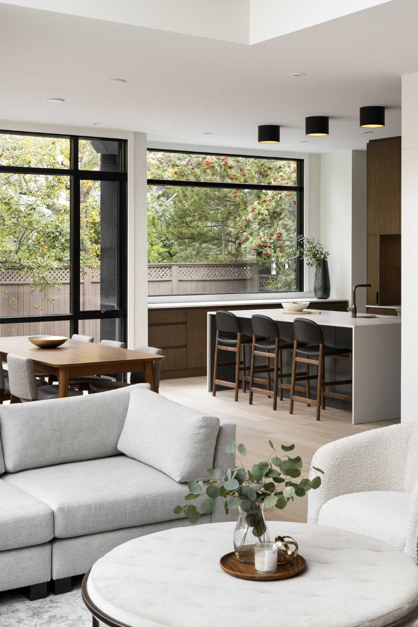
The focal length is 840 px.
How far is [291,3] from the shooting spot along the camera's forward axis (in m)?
4.89

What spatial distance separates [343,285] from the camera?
10.6 m

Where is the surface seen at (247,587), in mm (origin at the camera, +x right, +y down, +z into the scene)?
(114, 800, 2529)

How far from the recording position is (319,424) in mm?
7216

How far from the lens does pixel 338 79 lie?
20.6 feet

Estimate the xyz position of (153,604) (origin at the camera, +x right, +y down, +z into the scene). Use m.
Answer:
(-0.15, 0.80, 2.39)

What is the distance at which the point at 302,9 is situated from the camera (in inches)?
189

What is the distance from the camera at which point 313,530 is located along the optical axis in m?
3.03

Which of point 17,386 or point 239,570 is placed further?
point 17,386

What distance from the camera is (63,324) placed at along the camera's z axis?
29.7 ft

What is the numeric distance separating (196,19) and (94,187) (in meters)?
4.30

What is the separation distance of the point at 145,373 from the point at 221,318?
2422 mm

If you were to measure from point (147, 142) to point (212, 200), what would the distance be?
1.15 meters

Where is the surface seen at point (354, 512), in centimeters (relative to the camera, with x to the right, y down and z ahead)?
(58, 80, 343)

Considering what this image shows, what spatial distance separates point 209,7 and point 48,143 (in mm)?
4153

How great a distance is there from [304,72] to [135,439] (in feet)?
10.5

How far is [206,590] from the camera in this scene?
2.49 meters

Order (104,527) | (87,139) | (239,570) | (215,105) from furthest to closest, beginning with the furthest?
(87,139) → (215,105) → (104,527) → (239,570)

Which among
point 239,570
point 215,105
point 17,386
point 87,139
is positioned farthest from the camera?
point 87,139

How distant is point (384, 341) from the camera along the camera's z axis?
727cm

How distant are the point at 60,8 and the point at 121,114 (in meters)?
3.49

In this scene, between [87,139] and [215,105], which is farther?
[87,139]
